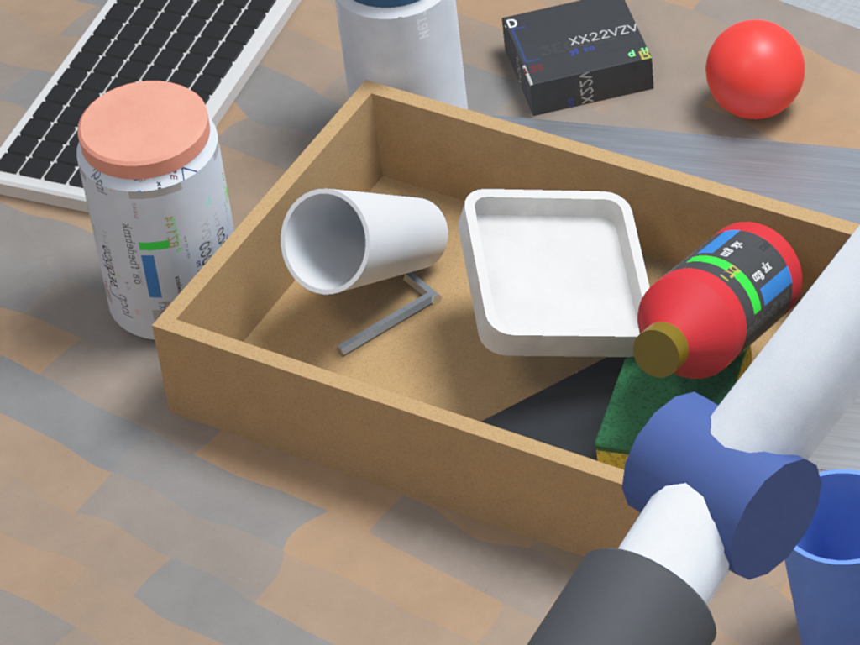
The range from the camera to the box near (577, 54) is two hundred thirty-seven centimetres.
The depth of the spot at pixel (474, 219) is two hundred fifteen centimetres.
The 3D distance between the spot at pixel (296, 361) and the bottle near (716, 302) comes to twenty-six centimetres.
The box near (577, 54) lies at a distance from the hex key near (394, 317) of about twenty-seven centimetres.
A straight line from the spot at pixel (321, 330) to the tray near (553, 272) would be seventeen centimetres long.
